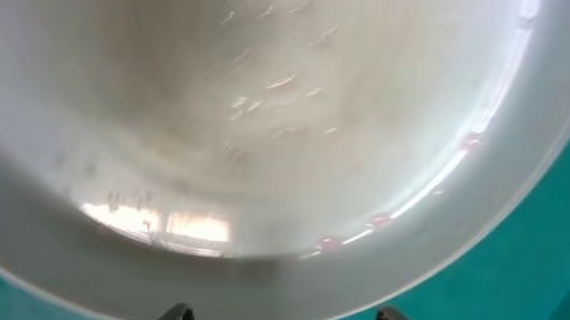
- distance from camera to the surface at (0,96): 4.3 inches
- the surface at (509,228) camera range: 6.6 inches
- the surface at (159,137) range from camera: 4.8 inches
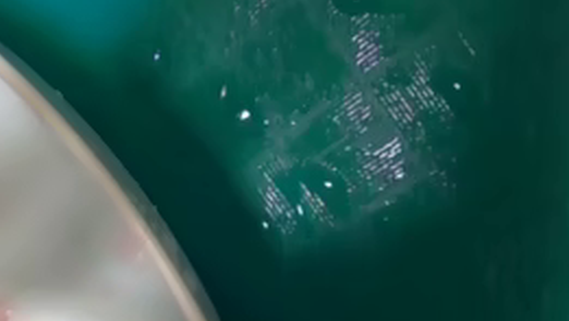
- distance from camera to the surface at (260,258): 3.5 inches
- the surface at (391,27) camera range: 3.2 inches
- the surface at (533,164) range from camera: 3.1 inches
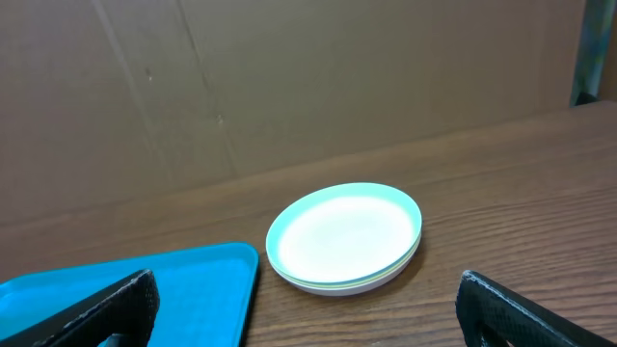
- distance from camera to the surface at (499,281): 11.3 inches
- the surface at (383,34) camera range: 21.4 inches
- the surface at (311,309) range from camera: 12.2 inches
